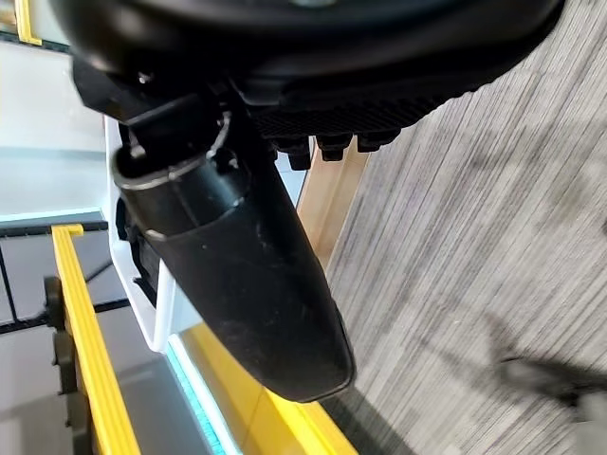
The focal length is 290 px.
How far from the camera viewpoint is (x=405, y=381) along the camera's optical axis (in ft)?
2.32

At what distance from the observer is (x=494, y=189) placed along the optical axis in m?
0.55

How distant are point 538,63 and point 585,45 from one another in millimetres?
66

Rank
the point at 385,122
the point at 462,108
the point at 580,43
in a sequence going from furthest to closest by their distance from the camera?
the point at 462,108 → the point at 580,43 → the point at 385,122

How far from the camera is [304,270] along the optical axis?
0.211 ft

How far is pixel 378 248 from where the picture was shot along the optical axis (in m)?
0.74

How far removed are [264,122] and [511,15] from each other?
0.05 m

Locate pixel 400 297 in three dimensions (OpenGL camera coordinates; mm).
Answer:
(245, -144, -704)

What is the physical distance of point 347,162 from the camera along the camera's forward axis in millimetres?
688

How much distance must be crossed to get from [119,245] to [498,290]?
2.964 ft

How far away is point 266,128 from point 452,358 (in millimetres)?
714

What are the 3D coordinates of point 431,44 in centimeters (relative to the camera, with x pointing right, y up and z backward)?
(2.0, 3.0, -4.3)

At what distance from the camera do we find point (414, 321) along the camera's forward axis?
0.68m

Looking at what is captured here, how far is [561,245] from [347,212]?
451 mm

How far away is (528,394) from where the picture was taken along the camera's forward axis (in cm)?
53.2

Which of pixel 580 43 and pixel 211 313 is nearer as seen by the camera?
pixel 211 313

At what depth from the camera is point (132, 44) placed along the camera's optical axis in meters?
0.04

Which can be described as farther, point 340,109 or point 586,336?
point 586,336

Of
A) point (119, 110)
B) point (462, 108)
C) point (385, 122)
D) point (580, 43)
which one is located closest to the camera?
point (119, 110)

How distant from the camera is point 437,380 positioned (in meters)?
0.65

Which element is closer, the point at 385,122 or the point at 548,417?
the point at 385,122

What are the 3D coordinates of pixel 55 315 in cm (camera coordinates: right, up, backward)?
(-65.7, -20.3, -75.9)
